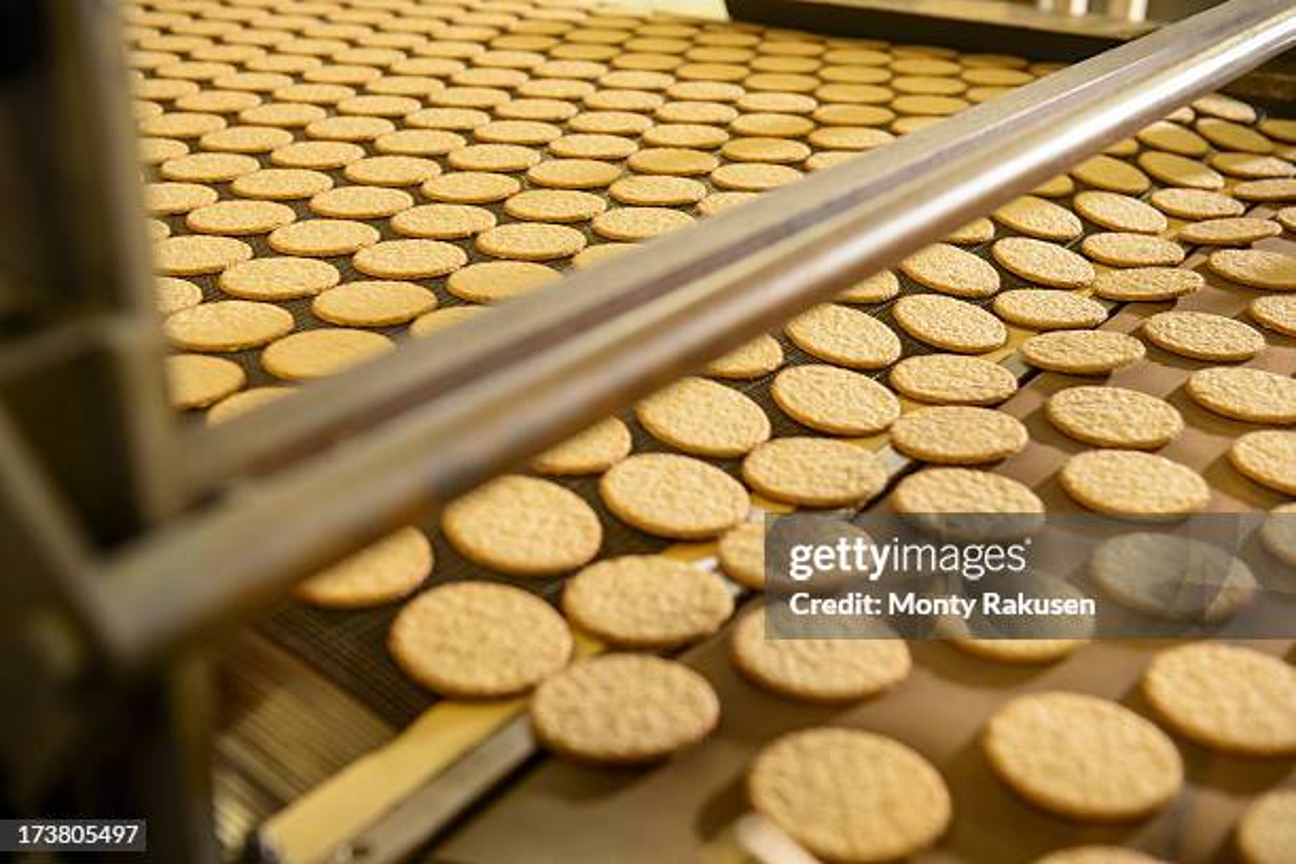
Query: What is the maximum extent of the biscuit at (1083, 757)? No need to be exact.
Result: 7cm
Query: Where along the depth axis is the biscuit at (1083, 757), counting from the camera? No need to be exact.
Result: 63cm
